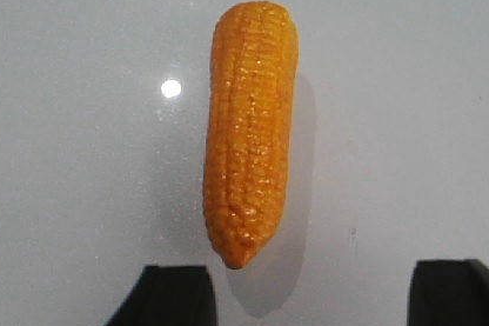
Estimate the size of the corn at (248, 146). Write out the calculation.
Real size ≈ 13.1 cm
Opposite edges: (241, 266), (258, 1)
Size in the image = √((258 - 241)² + (266 - 1)²) = 266 px
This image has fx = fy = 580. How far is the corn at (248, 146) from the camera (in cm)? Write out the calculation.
Distance from the camera = focal length × real size / size in the image = 580 × 13.1 / 266 = 28.6 cm
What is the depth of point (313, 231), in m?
0.287
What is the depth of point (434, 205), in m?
0.293
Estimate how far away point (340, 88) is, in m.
0.321
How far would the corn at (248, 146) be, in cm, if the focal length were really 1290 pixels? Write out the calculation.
Distance from the camera = focal length × real size / size in the image = 1290 × 13.1 / 266 = 63.5 cm
